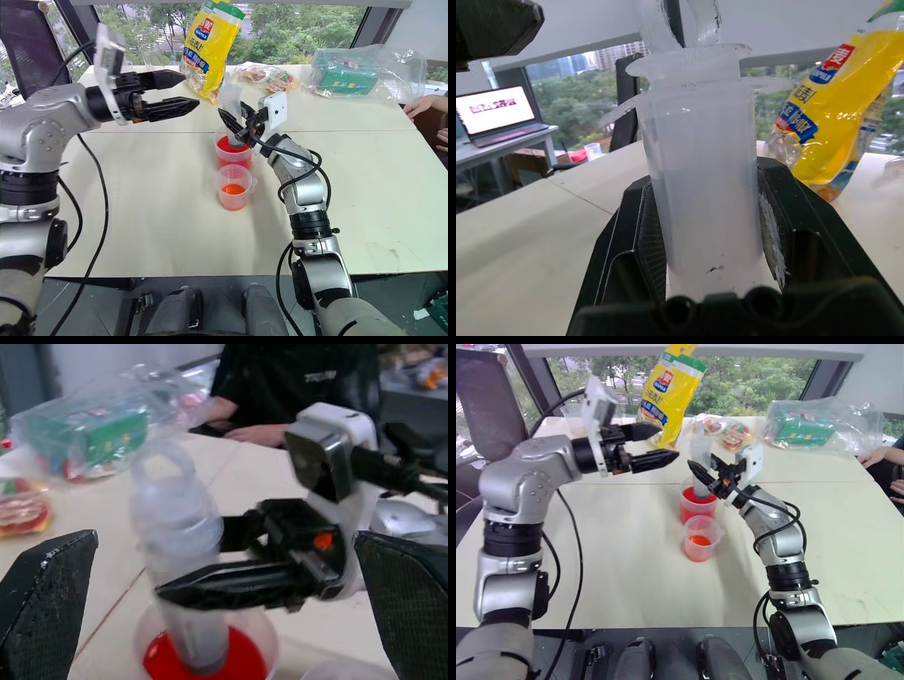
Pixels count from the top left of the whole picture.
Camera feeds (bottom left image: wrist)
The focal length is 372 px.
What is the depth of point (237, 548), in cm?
25.0
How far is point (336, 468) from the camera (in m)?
0.189
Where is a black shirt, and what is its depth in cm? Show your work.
Pixel: (293, 363)
Endpoints: (220, 368), (377, 368)
Span in pixels = 377 - 220 = 157 px
Real span ≈ 44.7 cm
Distance = focal length × real span / span in pixels = 372 × 44.7 / 157 = 105.9 cm
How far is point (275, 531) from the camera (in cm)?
21.4
